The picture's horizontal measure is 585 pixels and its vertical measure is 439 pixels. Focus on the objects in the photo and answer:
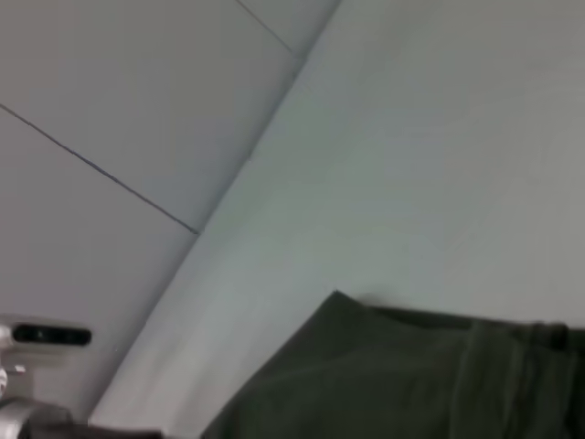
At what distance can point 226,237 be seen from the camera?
0.823 metres

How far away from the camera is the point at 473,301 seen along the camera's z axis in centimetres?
37.3

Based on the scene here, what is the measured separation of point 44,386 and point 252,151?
0.492m

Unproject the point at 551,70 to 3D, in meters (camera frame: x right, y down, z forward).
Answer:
(0.205, -0.122, 0.453)

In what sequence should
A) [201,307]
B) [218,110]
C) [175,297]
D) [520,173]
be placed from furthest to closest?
[218,110], [175,297], [201,307], [520,173]

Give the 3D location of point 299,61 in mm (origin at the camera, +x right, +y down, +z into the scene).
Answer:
(3, -302, 1048)

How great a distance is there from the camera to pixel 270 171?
2.756ft

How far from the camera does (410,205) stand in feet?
1.624

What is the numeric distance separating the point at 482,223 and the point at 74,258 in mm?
649

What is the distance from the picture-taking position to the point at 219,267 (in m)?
0.772

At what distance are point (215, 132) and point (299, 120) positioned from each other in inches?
6.74

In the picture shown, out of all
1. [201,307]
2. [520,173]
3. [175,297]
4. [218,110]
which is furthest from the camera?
[218,110]

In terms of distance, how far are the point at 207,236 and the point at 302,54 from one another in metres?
0.405

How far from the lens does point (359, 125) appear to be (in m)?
0.683

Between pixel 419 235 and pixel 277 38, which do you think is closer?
pixel 419 235

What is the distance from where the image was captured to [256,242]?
2.369 ft

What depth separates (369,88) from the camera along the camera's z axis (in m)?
0.727

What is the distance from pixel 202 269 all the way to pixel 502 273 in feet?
1.755

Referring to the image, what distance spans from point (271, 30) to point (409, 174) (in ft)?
1.964

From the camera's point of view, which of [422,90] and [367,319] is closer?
[367,319]

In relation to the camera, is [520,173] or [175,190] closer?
[520,173]

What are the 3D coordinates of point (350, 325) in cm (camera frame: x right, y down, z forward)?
(4.3, 8.4, 44.9)

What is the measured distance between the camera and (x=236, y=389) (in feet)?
1.800
